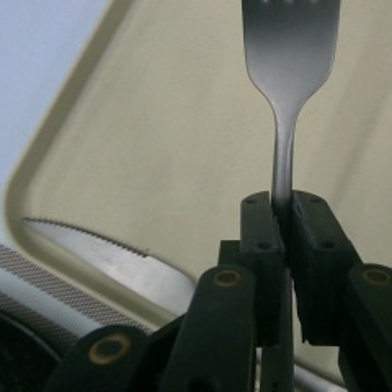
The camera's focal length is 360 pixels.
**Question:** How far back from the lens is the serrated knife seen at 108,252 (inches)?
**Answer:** 7.9 inches

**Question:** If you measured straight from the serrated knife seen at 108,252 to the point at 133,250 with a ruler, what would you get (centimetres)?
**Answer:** 1.3 centimetres

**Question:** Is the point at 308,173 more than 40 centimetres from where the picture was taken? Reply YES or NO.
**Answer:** NO

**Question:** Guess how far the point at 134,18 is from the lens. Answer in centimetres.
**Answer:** 21.2 centimetres

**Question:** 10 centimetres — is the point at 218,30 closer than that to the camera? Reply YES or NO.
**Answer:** NO

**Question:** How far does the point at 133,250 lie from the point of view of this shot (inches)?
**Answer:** 7.8 inches

